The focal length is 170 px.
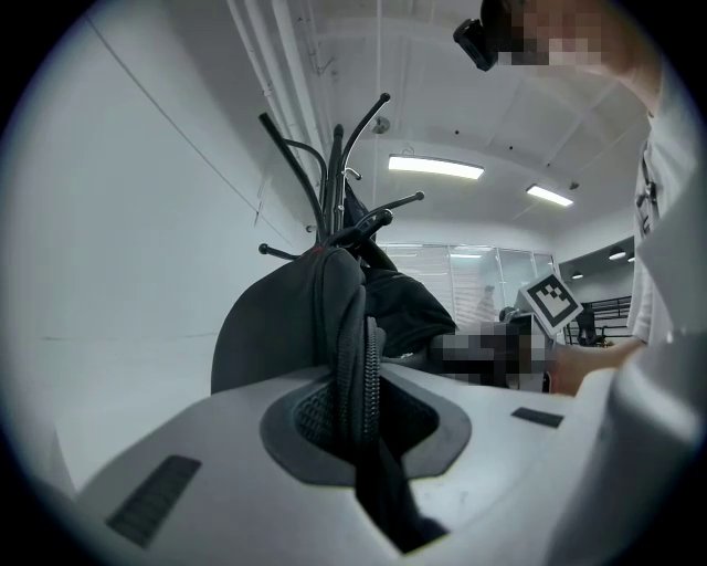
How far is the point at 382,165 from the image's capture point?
7.233 feet

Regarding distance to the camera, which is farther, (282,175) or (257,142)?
(282,175)

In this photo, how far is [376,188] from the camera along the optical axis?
99.87 inches

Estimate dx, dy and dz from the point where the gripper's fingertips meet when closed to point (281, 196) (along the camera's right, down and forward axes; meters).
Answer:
(-0.915, -1.088, 1.664)

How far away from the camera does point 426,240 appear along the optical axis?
2601 mm

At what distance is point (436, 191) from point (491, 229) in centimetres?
127.9

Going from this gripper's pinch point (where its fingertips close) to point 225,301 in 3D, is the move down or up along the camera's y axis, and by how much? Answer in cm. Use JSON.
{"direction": "down", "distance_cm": 7.9}

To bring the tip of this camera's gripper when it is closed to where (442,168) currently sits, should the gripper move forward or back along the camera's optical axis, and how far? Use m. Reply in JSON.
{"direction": "forward", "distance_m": 1.419}

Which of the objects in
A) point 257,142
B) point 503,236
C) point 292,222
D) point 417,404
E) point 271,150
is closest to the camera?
point 417,404

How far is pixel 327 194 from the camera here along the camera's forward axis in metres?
0.300

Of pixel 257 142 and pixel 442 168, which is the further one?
pixel 442 168

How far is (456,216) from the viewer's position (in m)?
2.621

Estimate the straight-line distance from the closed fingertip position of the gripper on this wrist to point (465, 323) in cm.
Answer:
293.6

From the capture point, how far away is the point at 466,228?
8.502 ft

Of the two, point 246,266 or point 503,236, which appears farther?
point 503,236

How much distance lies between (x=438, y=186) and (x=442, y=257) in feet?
3.980

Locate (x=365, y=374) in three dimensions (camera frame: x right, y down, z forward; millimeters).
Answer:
(4, 44, 74)

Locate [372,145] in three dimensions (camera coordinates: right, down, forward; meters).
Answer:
(0.222, -1.918, 1.946)

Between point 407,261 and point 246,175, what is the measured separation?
233.3 centimetres

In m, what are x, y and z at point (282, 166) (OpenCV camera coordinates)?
(-0.919, -1.431, 1.716)

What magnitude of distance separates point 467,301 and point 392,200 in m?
2.109

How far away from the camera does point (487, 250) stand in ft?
8.336

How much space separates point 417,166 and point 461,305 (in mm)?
2132

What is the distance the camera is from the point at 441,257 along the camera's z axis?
2566 mm

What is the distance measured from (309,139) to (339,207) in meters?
1.490

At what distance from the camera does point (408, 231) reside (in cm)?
263.7

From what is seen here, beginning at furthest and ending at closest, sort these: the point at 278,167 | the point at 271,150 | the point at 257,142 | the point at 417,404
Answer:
the point at 278,167 → the point at 271,150 → the point at 257,142 → the point at 417,404
